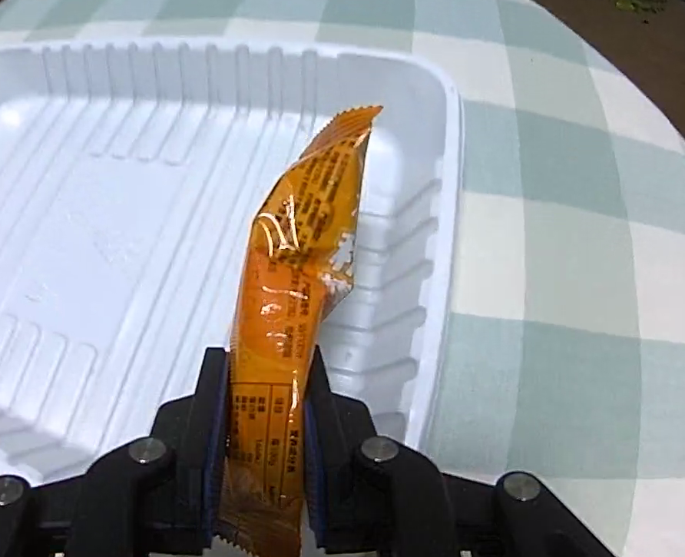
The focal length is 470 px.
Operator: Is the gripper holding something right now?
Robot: Yes, its jaws are closed around a packet.
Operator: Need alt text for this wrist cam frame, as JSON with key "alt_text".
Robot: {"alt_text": "Black gripper holding a shiny orange packet over a white plastic tray on a checked tablecloth"}
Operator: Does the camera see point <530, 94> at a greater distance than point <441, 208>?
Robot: Yes.
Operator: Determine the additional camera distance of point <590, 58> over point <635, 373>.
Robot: 78 mm.
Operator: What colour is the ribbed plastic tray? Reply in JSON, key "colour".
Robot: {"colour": "white"}
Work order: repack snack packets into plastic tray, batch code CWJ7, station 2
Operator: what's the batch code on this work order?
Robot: Batch code CWJ7
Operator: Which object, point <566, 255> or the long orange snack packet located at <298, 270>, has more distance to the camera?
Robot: Point <566, 255>.
